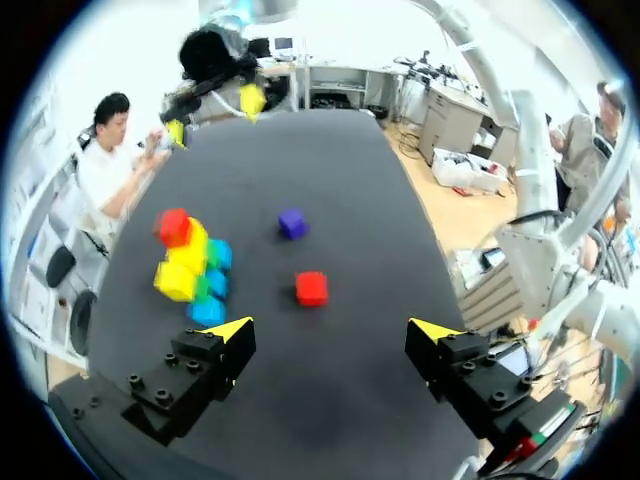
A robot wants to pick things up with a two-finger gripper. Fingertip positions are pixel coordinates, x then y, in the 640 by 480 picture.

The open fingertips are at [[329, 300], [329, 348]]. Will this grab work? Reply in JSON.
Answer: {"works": false, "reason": "finger_hits_object"}

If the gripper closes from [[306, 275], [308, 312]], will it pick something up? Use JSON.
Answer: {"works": true}

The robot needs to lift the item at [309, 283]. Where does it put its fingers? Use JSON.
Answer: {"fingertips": [[291, 293], [333, 292]]}

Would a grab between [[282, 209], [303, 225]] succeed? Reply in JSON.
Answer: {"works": false, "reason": "finger_hits_object"}

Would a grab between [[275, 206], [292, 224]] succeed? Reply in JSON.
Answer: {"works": false, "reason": "finger_hits_object"}

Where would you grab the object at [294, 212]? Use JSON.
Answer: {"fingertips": [[279, 237], [306, 220]]}

